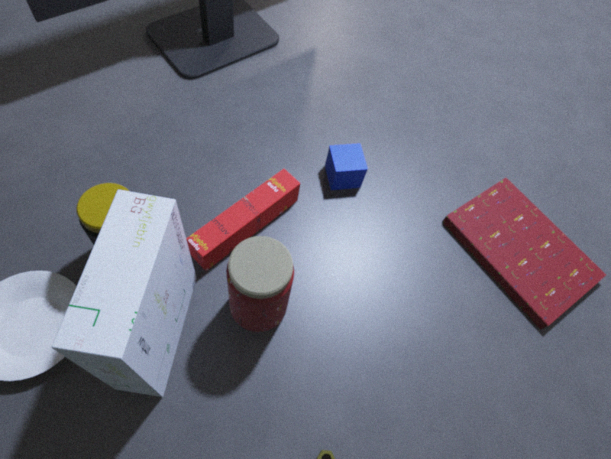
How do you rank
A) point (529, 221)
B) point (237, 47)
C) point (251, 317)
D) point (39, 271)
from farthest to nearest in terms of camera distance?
point (237, 47) > point (529, 221) > point (39, 271) > point (251, 317)

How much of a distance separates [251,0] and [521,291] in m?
0.779

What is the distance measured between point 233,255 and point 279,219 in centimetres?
19.8

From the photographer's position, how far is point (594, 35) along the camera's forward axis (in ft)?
3.342

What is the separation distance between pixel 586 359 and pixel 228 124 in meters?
0.664

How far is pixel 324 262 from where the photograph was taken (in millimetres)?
661

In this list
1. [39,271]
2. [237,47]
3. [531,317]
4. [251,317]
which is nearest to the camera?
[251,317]

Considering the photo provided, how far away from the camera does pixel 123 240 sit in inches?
16.51

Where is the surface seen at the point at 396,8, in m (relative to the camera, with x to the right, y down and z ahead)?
(0.203, -0.491, 0.984)

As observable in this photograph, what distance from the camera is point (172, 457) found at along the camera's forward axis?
1.693 ft

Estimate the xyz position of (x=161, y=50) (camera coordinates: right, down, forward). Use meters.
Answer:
(-0.270, -0.334, 0.827)

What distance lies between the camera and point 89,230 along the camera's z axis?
527mm

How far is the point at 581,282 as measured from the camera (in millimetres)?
670

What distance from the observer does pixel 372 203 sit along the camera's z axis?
2.367 feet

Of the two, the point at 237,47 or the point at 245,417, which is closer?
the point at 245,417

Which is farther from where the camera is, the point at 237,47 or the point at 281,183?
the point at 237,47

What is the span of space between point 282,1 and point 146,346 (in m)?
0.803

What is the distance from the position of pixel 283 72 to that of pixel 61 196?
0.450 meters

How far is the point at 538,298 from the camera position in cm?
64.9

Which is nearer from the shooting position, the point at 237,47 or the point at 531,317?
the point at 531,317

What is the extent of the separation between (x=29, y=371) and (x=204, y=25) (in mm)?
635

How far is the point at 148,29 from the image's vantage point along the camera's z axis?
33.38 inches

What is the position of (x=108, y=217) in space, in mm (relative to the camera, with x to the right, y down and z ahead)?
(-191, -12, 429)
